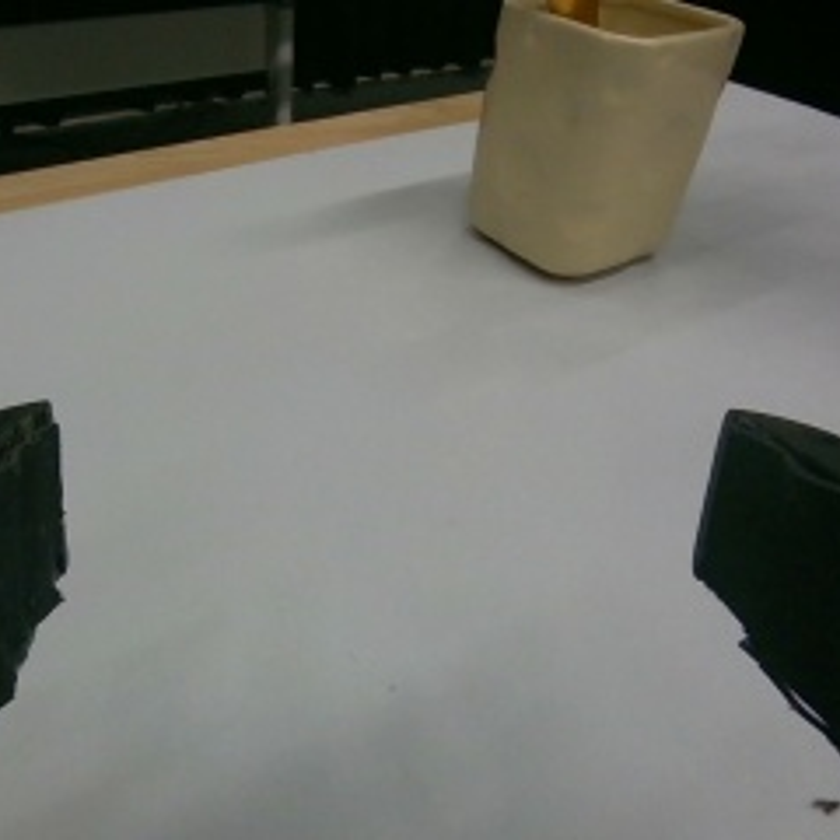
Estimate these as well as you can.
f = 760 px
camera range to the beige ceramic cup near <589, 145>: 32 centimeters
